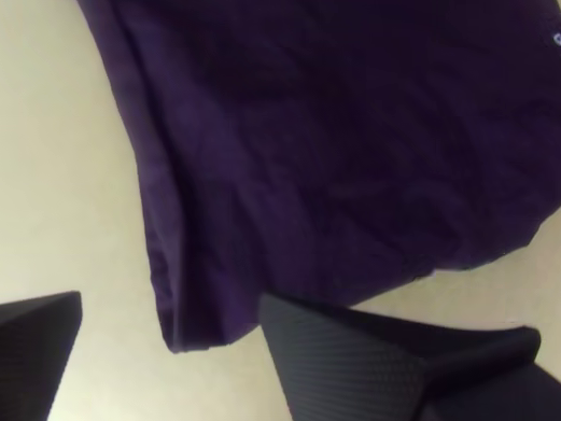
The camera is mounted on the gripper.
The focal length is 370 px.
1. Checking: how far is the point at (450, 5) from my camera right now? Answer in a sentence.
The camera is separated from the point at (450, 5) by 10.7 inches.
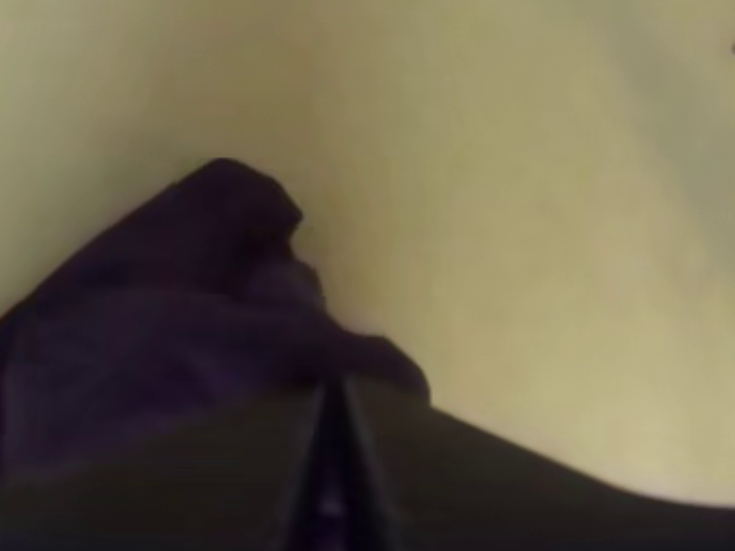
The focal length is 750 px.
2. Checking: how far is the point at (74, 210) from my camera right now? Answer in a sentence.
The camera is separated from the point at (74, 210) by 13.5 inches.
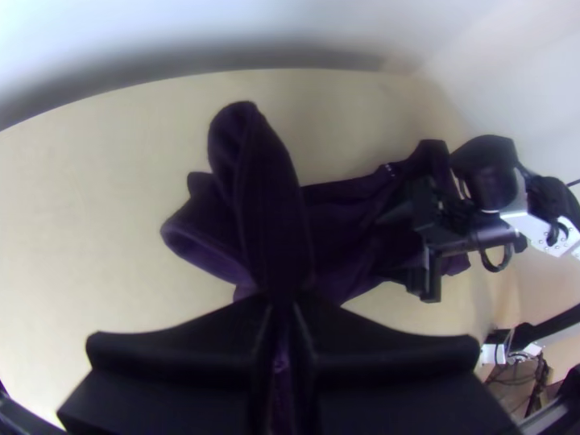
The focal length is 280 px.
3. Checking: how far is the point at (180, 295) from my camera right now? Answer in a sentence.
The camera is separated from the point at (180, 295) by 10.7 inches.
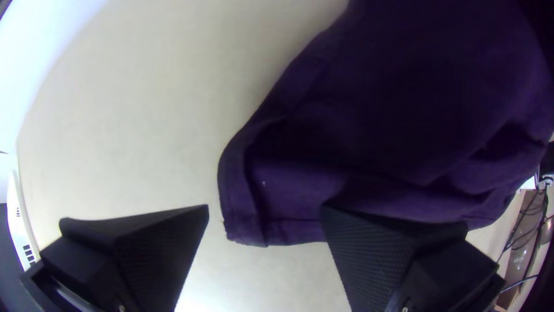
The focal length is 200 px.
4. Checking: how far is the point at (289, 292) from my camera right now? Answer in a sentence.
The camera is separated from the point at (289, 292) by 5.6 inches.
